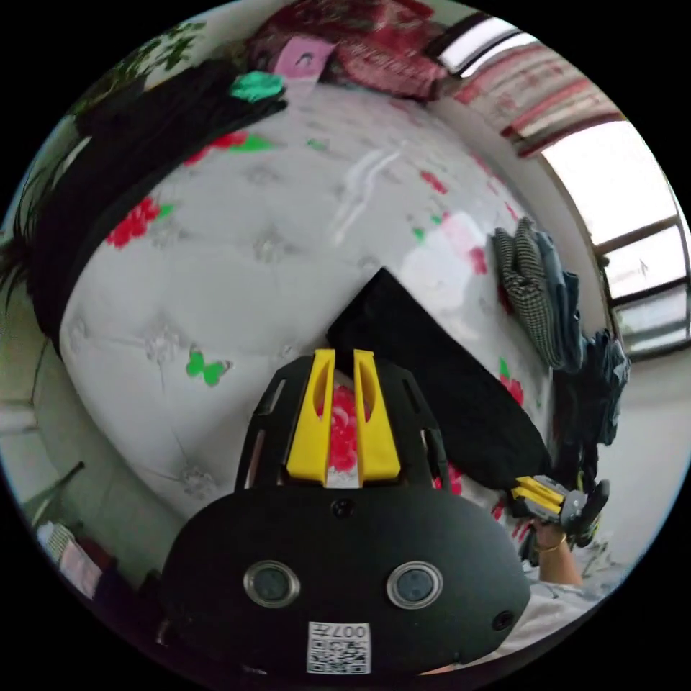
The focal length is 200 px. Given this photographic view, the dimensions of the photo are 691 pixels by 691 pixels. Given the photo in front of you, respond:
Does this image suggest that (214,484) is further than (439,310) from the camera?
No

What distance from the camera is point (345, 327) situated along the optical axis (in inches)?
7.83

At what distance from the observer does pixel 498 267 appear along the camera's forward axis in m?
0.373

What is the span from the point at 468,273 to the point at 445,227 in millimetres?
97

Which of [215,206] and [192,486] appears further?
[215,206]

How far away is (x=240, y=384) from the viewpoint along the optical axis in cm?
15.2

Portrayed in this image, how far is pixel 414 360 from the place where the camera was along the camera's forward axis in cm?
22.4

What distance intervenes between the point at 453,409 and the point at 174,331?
1.023 ft

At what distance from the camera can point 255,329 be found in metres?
0.165

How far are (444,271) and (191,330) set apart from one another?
1.080ft

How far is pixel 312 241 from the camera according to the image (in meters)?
0.199

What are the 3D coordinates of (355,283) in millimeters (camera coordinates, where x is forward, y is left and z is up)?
(211, -8, 72)

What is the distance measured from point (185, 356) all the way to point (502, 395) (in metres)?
0.422

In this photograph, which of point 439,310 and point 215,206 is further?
point 439,310

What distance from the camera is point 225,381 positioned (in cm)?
14.7

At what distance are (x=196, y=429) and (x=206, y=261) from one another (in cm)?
14.9

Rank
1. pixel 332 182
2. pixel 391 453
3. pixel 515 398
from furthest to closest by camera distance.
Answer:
1. pixel 515 398
2. pixel 332 182
3. pixel 391 453

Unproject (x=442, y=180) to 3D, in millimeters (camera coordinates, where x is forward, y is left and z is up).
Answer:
(366, -238, 428)

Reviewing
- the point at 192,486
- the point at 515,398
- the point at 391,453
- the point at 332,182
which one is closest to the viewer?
the point at 391,453

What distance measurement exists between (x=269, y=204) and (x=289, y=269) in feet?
0.303

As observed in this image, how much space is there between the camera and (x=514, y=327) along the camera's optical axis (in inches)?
14.08

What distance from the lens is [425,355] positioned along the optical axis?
0.746 feet

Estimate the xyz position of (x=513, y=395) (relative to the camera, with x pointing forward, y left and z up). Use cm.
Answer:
(31.8, -33.0, -8.7)
